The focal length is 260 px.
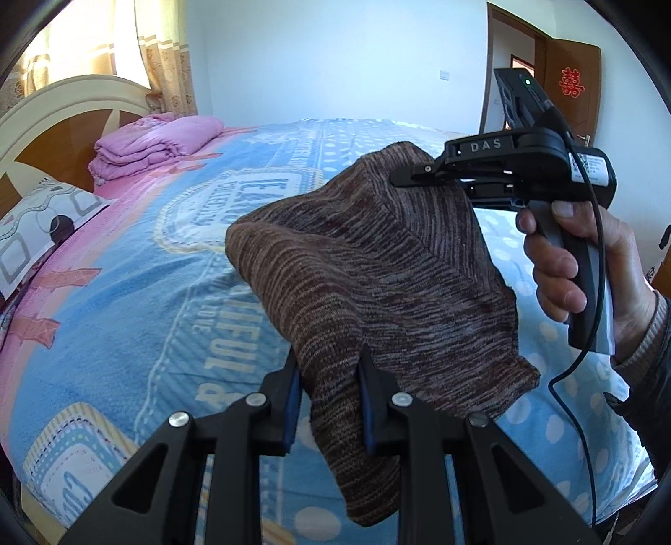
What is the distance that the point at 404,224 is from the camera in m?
0.181

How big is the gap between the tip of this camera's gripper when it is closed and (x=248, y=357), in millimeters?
107

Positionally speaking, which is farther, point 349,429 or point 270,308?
point 270,308

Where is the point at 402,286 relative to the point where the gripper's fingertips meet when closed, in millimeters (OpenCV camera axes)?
(50, -35, 35)

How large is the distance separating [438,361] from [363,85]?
89.94 inches

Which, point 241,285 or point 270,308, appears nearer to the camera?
point 270,308

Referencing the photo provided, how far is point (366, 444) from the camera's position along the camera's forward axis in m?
0.070

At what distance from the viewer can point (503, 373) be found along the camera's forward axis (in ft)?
0.470

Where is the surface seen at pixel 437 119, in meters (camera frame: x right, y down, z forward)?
(0.986, -1.495, 1.798)

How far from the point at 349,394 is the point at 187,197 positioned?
0.528m

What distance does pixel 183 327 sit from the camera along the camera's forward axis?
0.743ft

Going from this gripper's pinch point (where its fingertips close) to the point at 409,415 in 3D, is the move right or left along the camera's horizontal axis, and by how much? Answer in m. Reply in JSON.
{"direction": "right", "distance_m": 0.025}

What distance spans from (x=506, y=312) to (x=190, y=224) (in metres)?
0.444

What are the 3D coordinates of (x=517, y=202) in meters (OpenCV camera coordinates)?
(0.142, -0.062, 0.146)

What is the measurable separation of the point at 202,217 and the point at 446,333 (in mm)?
406

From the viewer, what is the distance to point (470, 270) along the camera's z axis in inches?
7.18

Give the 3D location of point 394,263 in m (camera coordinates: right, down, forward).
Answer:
(0.046, -0.015, 0.173)

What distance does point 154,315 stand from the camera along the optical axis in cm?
23.6

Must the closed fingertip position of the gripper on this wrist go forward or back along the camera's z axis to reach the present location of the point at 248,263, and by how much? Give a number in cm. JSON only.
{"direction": "forward", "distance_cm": 2.0}

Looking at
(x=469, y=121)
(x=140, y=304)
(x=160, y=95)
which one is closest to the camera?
(x=140, y=304)

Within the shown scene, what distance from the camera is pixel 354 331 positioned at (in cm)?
10.8

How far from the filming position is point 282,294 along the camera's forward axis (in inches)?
4.81

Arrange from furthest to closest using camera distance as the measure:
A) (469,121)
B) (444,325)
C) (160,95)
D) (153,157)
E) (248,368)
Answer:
1. (469,121)
2. (160,95)
3. (153,157)
4. (248,368)
5. (444,325)

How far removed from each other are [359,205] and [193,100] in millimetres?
1914

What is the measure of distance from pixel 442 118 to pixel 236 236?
2.451 m

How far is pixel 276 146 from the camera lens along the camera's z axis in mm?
701

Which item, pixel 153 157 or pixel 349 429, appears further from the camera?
pixel 153 157
